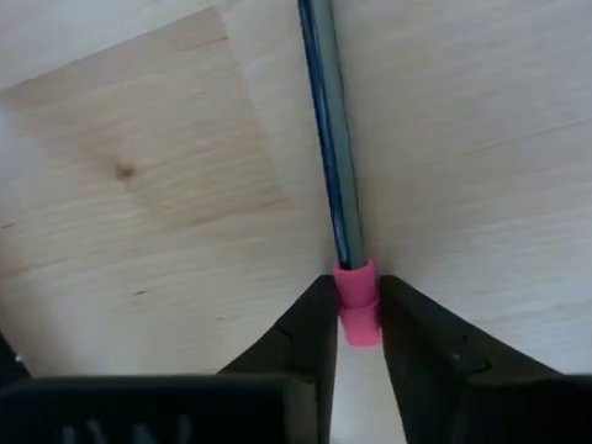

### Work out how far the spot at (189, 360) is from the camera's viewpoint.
The spot at (189, 360) sits about 131 millimeters away.

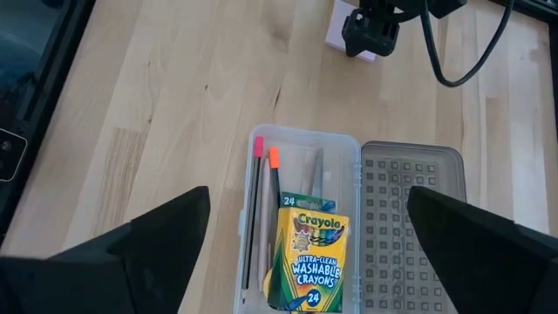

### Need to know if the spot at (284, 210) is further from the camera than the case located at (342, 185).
No

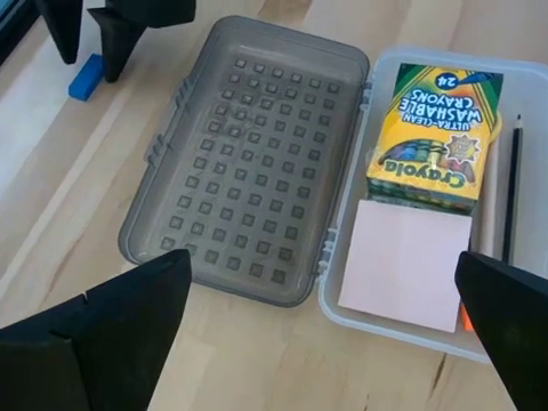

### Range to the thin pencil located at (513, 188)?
Roughly 262 millimeters from the viewpoint.

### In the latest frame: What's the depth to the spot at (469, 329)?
236 millimeters, roughly.

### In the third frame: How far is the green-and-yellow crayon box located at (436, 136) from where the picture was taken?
Around 246 millimeters.

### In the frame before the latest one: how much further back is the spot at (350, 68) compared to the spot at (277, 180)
Approximately 79 millimeters.

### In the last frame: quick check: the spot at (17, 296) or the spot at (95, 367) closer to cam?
The spot at (95, 367) is in front.

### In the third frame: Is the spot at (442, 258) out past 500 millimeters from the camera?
No

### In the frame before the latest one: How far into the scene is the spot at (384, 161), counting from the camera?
370 millimeters, roughly.

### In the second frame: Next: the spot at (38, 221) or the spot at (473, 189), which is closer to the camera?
The spot at (38, 221) is closer to the camera.

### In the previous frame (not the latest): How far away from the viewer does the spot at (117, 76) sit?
Roughly 315 millimeters from the viewpoint.

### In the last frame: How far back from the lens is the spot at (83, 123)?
Somewhere near 357 millimeters.

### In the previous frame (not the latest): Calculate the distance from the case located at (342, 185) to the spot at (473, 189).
They're about 221 millimeters apart.

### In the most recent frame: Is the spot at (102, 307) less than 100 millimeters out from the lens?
Yes

